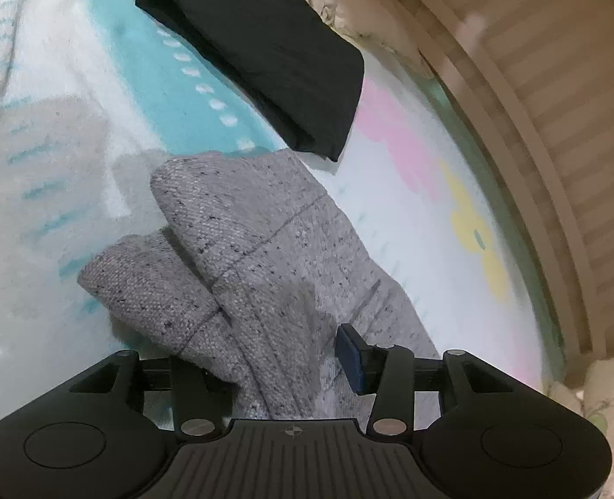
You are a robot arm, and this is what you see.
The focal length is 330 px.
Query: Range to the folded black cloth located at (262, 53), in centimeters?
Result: Somewhere near 24.4 centimeters.
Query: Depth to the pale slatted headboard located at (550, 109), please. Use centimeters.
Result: The depth is 90.5 centimeters.
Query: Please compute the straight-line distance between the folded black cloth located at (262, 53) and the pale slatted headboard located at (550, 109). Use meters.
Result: They're about 1.223 meters apart.
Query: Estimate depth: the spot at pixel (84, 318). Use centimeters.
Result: It's roughly 10.8 centimeters from the lens.
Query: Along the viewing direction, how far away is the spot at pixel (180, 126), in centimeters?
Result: Maybe 18.3 centimeters.
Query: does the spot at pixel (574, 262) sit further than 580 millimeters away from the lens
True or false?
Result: true
